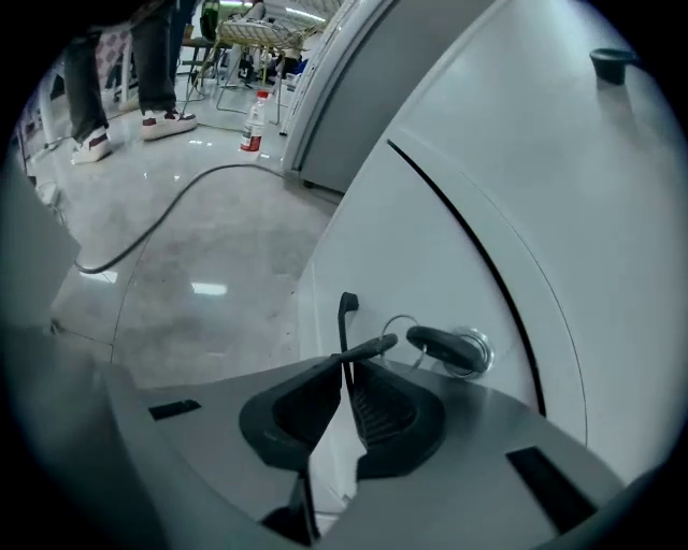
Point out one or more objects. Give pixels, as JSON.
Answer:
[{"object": "white desk drawer", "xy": [430, 248]}, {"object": "key", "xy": [444, 345]}]

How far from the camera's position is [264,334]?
0.232 meters

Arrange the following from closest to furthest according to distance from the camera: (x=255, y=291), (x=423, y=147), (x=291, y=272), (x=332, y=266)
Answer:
(x=423, y=147) → (x=332, y=266) → (x=255, y=291) → (x=291, y=272)

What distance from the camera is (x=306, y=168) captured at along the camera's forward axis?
0.427 m

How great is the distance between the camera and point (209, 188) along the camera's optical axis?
1.011ft

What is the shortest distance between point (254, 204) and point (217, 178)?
0.501ft

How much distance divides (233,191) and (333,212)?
0.292m

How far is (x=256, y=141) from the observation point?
388 mm

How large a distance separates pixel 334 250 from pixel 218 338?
21.7 centimetres

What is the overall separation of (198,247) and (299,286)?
212mm

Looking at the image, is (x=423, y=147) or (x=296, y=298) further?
(x=296, y=298)

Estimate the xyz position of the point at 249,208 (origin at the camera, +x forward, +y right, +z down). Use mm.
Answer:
(341, -236, -160)

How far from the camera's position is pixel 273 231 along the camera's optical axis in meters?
0.342

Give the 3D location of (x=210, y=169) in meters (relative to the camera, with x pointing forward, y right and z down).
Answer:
(0.336, -0.401, -0.309)

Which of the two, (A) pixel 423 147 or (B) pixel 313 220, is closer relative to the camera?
(A) pixel 423 147

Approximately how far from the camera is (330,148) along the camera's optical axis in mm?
389

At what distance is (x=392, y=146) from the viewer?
0.338 ft

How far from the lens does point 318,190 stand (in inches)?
20.28
